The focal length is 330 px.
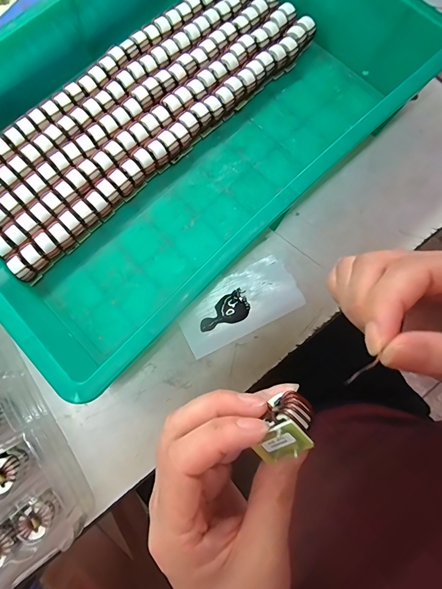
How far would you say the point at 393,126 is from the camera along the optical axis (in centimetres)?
37.2

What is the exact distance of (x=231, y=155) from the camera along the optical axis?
1.114 ft

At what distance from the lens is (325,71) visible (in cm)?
37.5

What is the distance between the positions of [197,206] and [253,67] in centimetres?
15.4

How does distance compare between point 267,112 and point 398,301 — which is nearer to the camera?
point 398,301

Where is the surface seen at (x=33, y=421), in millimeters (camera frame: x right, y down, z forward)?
(-147, 97, 247)

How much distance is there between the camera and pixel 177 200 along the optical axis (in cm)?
32.3

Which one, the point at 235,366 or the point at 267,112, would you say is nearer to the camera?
the point at 235,366

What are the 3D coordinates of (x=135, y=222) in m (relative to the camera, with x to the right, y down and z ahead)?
(-0.087, -0.072, 0.314)

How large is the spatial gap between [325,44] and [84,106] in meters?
0.271

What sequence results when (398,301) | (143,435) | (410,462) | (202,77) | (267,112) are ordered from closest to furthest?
(398,301) < (410,462) < (143,435) < (202,77) < (267,112)

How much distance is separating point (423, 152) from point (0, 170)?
0.426 m

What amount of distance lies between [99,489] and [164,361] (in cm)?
11.4

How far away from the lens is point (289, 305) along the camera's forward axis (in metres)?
0.324

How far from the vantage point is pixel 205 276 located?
0.317m

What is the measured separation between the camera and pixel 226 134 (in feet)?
1.127

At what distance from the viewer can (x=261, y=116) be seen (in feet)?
1.156

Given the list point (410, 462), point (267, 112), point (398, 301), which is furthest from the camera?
point (267, 112)

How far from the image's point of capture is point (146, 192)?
1.047ft

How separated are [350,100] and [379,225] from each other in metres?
0.142

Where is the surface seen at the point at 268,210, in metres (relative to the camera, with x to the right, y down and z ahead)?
(0.043, -0.084, 0.334)

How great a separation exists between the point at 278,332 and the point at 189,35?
31.8 cm

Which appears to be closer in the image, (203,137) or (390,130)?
(203,137)
